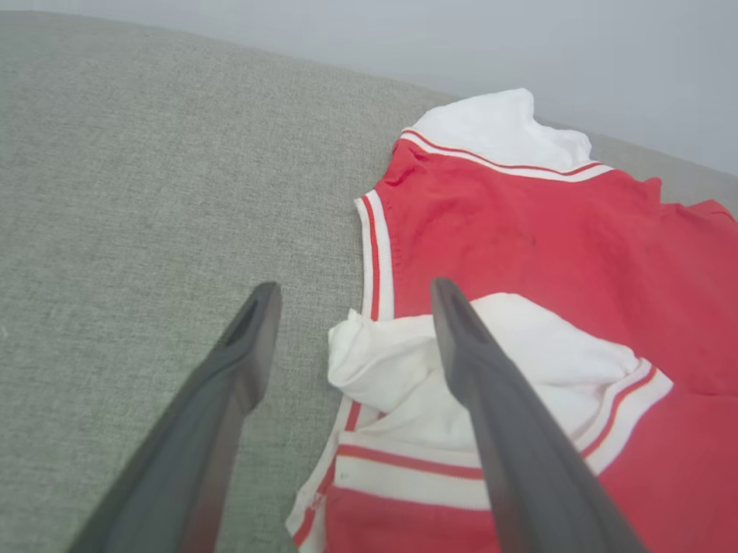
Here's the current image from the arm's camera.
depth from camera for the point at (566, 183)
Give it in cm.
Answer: 27.2
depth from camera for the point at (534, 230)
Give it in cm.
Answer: 23.8
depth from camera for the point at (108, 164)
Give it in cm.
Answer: 20.0
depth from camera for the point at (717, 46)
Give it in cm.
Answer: 42.1
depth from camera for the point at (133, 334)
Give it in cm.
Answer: 15.5
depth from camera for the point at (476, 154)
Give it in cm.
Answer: 26.3
